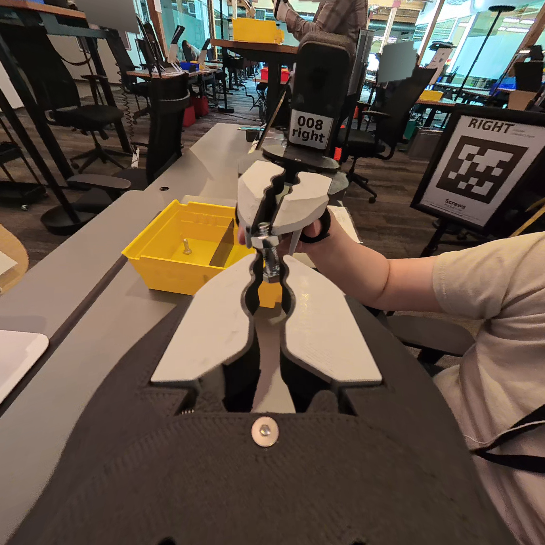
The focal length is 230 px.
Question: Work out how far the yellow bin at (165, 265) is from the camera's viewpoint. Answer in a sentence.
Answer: Its depth is about 40.0 centimetres.

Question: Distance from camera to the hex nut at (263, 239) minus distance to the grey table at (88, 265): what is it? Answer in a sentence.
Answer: That's about -38.0 centimetres.

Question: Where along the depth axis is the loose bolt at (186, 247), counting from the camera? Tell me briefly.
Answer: Depth: 54.8 centimetres.

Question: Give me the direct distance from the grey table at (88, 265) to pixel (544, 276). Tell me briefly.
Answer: ~78.1 centimetres

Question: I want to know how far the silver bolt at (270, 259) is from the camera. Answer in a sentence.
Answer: The depth is 13.8 centimetres.

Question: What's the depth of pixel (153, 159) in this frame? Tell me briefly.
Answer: Somewhere near 102.7 centimetres.

